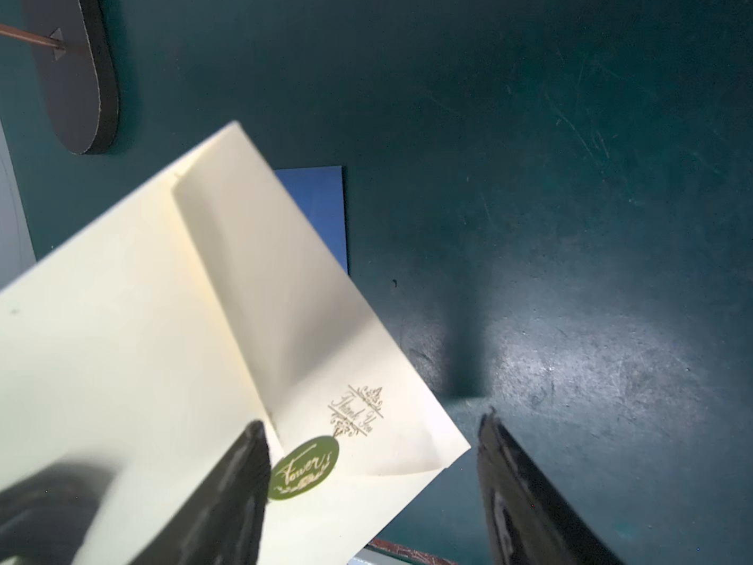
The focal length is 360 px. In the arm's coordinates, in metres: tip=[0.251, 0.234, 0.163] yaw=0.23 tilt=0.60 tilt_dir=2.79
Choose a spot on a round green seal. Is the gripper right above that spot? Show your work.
Round green seal: at (301, 470)
Going straight down, the gripper lands at: (486, 294)
Offset right in the picture ≈ -0.036 m
Offset up in the picture ≈ -0.034 m
Picture right, in the arm's axes = (cos(yaw), sin(yaw)) = (cos(0.23), sin(0.23)) = (0.974, 0.228)
Picture up, in the arm's axes = (-sin(yaw), cos(yaw)) = (-0.228, 0.974)
Move = offset right × picture right + offset up × picture up = -0.036 × (0.974, 0.228) + (-0.034) × (-0.228, 0.974) = (-0.027, -0.041) m
Goal = tip + move = (0.251, 0.234) + (-0.027, -0.041) = (0.224, 0.193) m
Distance to move = √((-0.027)² + (-0.041)²) = 0.049 m
Lined up (within 0.02 m)? 0.049 ≥ 0.02, so no
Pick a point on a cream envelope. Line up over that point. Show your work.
Cream envelope: at (195, 320)
Going straight down, the gripper lands at: (486, 294)
Offset right in the picture ≈ -0.034 m
Offset up in the picture ≈ 0.033 m, after correcting for the viewing angle (in raw pixels, the point is below the landing spot)
Picture right, in the arm's axes = (cos(yaw), sin(yaw)) = (cos(0.23), sin(0.23)) = (0.974, 0.228)
Picture up, in the arm's axes = (-sin(yaw), cos(yaw)) = (-0.228, 0.974)
Move = offset right × picture right + offset up × picture up = -0.034 × (0.974, 0.228) + 0.033 × (-0.228, 0.974) = (-0.041, 0.024) m
Goal = tip + move = (0.251, 0.234) + (-0.041, 0.024) = (0.210, 0.258) m
Distance to move = √((-0.041)² + 0.024²) = 0.048 m
Already lined up (within 0.02 m)? 0.048 ≥ 0.02, so no
